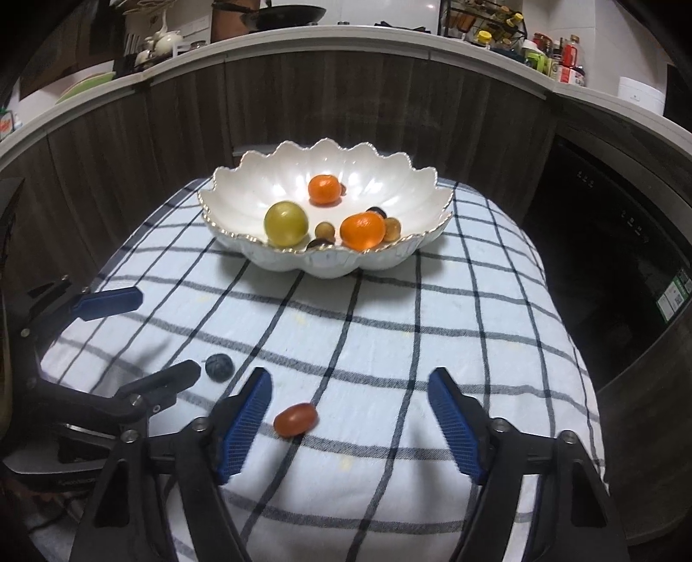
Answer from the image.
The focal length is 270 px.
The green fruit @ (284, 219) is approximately 1.8 inches in width.
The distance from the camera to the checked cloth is 5.2 inches.
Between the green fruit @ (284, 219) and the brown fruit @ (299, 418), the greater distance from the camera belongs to the green fruit.
